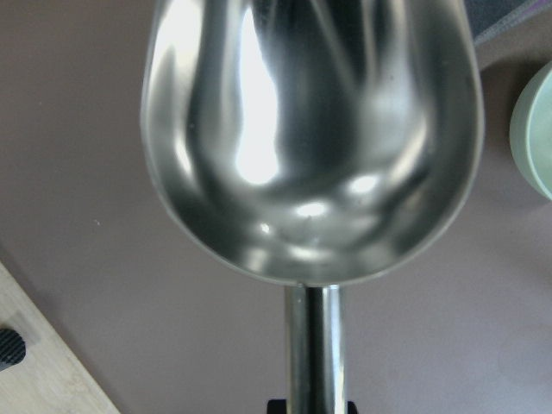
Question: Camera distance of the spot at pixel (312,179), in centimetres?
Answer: around 10.8 centimetres

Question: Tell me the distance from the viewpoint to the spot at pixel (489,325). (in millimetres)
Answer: around 376 millimetres

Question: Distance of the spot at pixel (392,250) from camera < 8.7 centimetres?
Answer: no

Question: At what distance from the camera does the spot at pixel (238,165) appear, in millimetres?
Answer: around 107 millimetres

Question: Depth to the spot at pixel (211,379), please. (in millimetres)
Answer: around 370 millimetres

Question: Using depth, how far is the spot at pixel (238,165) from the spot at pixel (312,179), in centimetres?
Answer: around 2.0 centimetres

